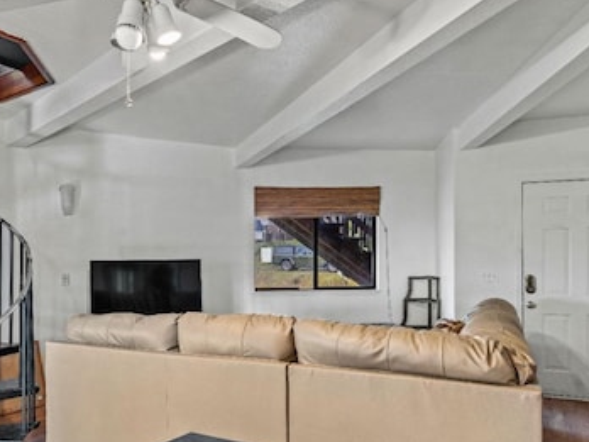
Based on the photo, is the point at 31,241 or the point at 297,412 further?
the point at 31,241

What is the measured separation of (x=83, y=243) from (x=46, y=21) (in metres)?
2.32

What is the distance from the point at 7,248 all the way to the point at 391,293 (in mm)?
3817

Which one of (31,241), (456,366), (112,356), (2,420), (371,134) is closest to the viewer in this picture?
(456,366)

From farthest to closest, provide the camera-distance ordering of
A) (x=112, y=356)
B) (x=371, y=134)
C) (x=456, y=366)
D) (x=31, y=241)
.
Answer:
(x=371, y=134), (x=31, y=241), (x=112, y=356), (x=456, y=366)

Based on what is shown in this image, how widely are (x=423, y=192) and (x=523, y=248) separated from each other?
3.98 ft

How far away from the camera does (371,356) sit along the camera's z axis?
203 centimetres

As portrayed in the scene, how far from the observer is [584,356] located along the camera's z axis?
4.58 meters

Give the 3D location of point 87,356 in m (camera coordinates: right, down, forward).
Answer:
(-1.11, 0.72, 2.53)

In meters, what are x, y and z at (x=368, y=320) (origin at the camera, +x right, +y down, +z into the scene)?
(0.77, 1.09, 5.46)

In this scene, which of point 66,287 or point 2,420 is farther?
point 66,287

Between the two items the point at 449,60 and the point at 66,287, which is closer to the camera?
the point at 449,60

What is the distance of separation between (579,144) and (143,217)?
4.03 meters

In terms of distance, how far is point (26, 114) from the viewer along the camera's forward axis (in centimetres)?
411

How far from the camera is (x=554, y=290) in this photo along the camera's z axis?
15.4 ft

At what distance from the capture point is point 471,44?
3.59m

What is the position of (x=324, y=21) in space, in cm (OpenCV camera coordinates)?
(16, -119, 322)

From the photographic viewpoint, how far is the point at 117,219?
484 cm

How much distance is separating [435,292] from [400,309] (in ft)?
1.32

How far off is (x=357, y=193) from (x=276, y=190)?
0.87 metres

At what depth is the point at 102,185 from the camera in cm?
479

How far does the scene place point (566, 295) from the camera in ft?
15.3

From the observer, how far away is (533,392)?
1.80 m
